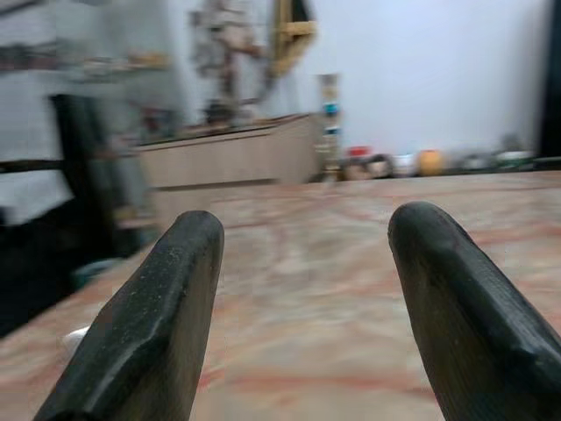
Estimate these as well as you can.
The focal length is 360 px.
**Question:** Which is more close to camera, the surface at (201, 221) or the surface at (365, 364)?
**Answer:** surface at (201, 221)

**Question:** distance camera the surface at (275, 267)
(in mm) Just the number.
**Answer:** 544

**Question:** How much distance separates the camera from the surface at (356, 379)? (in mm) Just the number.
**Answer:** 322

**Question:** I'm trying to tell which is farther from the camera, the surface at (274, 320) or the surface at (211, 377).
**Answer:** surface at (274, 320)

